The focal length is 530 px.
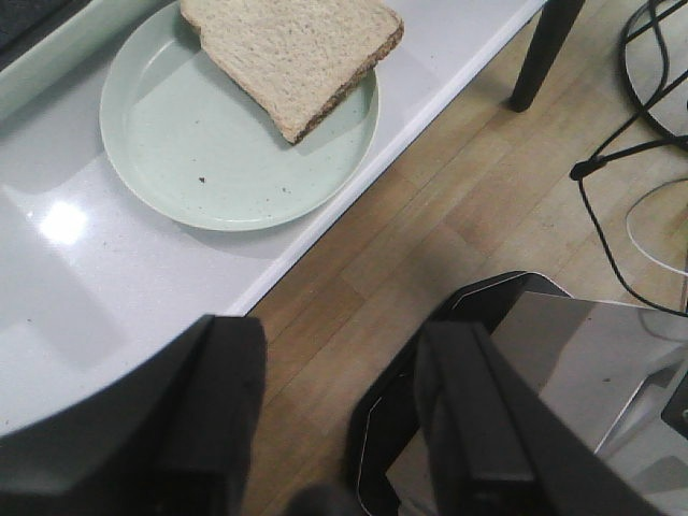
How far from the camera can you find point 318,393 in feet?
3.486

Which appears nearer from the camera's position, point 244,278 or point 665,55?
point 244,278

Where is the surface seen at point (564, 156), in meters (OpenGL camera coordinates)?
(0.487, 0.172, -1.176)

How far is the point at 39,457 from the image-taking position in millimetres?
64

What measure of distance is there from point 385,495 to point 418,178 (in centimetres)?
64.0

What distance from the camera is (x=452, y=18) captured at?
39.3cm

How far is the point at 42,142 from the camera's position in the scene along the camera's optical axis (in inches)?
14.31

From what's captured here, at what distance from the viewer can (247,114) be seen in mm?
368

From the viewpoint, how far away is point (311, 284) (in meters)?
1.119

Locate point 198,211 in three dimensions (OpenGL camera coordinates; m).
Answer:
(-0.096, 0.015, -0.344)

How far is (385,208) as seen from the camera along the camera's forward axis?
116.6 cm

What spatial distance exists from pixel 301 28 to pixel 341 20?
2.8cm

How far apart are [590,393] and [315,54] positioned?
0.449 meters

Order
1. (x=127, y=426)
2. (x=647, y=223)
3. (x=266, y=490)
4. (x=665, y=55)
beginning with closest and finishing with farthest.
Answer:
(x=127, y=426) < (x=266, y=490) < (x=647, y=223) < (x=665, y=55)

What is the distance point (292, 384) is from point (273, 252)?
30.88 inches

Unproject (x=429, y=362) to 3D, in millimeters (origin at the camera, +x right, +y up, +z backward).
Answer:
(16, -25, -102)

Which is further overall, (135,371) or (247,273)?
(247,273)

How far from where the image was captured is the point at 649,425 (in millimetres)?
374

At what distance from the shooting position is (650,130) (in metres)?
1.191

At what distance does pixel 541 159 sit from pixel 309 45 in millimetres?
936

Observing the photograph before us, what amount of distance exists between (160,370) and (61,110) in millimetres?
346

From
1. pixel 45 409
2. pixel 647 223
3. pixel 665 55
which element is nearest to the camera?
pixel 45 409

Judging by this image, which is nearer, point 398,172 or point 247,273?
point 247,273
